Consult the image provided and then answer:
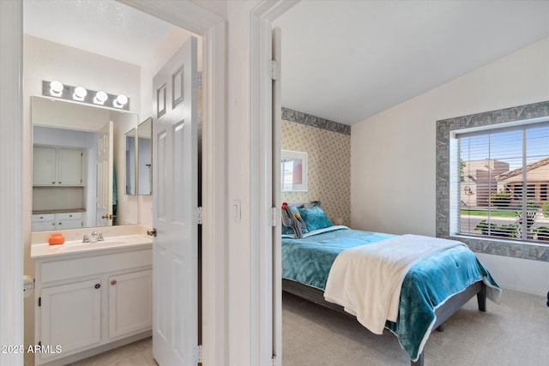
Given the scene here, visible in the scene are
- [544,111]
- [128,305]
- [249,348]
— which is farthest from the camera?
[544,111]

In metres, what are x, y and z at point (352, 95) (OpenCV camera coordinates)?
(1.16, -1.29, 4.07)

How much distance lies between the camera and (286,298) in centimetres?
326

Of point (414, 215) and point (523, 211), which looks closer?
point (523, 211)

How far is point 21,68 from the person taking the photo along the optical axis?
896 millimetres

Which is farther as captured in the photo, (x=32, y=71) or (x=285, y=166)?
(x=285, y=166)

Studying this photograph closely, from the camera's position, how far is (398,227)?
4543mm

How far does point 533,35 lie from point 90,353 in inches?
213

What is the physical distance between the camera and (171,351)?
1682mm

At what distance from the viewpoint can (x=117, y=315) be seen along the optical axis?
2.11 meters

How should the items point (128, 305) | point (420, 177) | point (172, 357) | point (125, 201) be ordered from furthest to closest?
point (420, 177)
point (125, 201)
point (128, 305)
point (172, 357)

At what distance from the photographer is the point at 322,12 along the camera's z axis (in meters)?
2.46

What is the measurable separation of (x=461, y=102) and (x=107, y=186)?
4554 millimetres

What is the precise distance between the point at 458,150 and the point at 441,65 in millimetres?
1300

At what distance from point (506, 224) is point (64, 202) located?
16.6ft

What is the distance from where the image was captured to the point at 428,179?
166 inches

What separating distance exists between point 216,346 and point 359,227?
4141mm

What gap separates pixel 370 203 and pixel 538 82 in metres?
2.69

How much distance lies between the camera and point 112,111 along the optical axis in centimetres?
257

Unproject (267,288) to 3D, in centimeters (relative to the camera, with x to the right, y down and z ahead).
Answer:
(-4, 51, 134)

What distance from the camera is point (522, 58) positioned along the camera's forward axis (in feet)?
11.2

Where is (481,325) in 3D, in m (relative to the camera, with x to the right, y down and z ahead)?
(1.91, 1.31, 2.54)

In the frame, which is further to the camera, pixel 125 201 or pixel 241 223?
pixel 125 201
